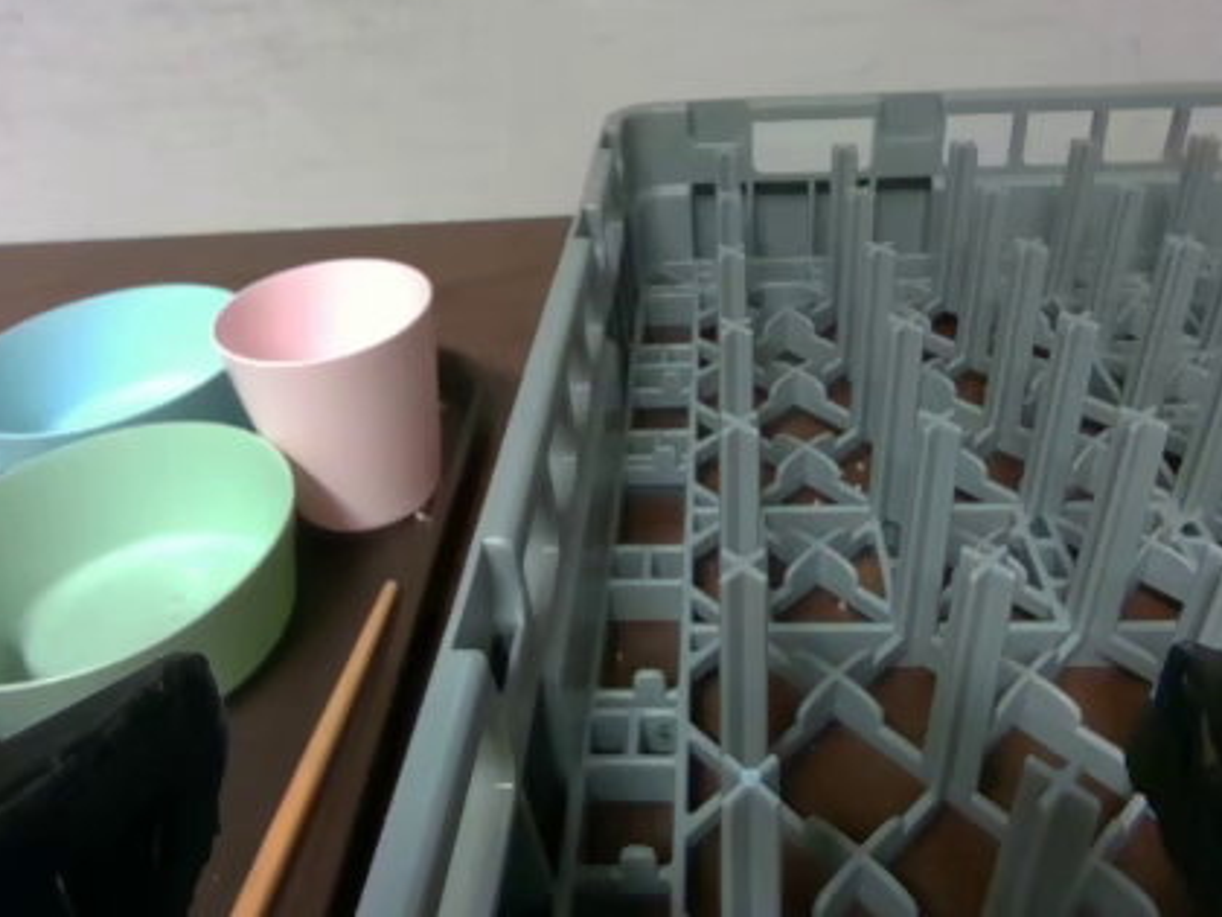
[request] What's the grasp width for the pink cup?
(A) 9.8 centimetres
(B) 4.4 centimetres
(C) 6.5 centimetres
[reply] C
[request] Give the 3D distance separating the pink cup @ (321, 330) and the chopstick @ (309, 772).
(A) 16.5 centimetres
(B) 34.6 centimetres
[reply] A
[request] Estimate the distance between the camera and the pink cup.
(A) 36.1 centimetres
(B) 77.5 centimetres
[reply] A
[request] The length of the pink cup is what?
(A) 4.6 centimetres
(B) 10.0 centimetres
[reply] B
